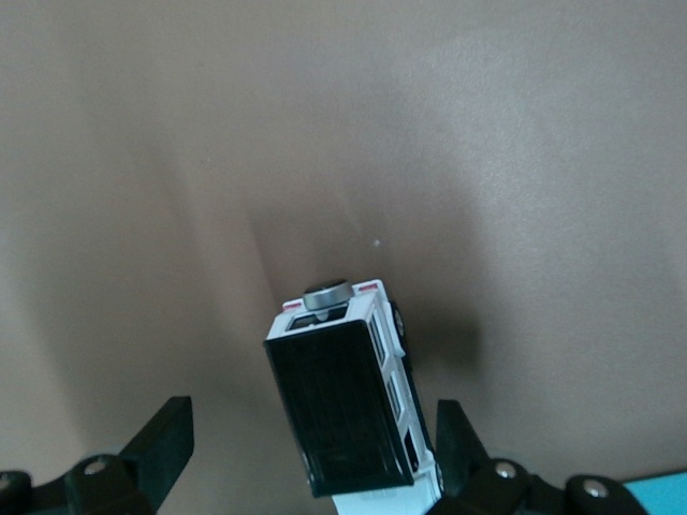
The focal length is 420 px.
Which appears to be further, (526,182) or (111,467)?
(526,182)

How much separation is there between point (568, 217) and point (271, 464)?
19.3 centimetres

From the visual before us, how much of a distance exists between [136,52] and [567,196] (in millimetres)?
214

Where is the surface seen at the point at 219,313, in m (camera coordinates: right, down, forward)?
(-0.066, 0.029, 0.217)

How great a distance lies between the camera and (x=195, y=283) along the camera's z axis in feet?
0.711

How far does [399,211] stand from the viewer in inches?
7.50

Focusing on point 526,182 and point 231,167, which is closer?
point 526,182

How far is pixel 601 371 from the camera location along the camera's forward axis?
18.3cm

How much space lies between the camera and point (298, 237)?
20.2cm

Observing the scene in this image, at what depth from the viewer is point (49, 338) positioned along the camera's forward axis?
241mm

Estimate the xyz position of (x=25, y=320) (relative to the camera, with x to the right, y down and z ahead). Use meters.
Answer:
(-0.189, 0.036, 0.243)

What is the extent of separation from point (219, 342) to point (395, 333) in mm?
99

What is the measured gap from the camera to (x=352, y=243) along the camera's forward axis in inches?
7.75

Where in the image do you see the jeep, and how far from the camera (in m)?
(348,414), 0.147 m

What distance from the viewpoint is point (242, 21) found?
0.192 metres

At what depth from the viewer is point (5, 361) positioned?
0.250m
